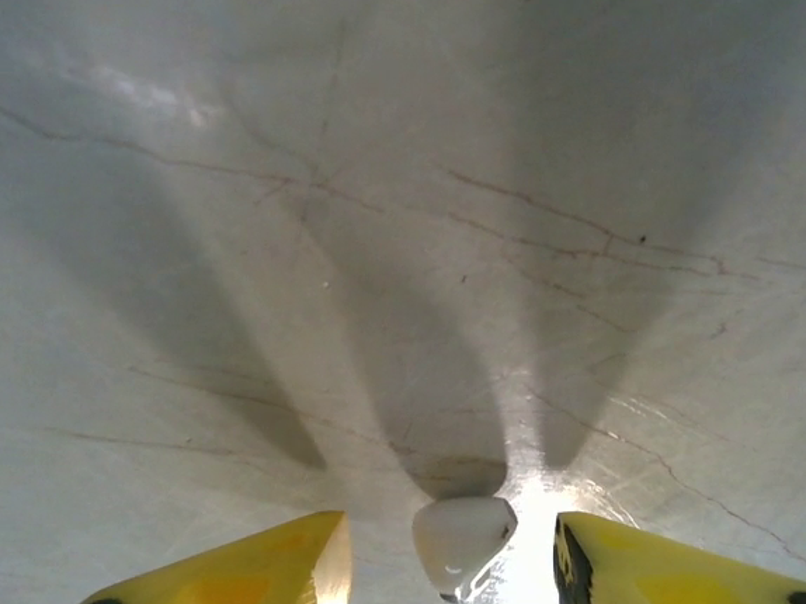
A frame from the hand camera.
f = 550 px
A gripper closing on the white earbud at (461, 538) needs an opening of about 1.7 centimeters.
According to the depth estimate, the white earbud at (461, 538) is 8.7 centimeters from the camera.
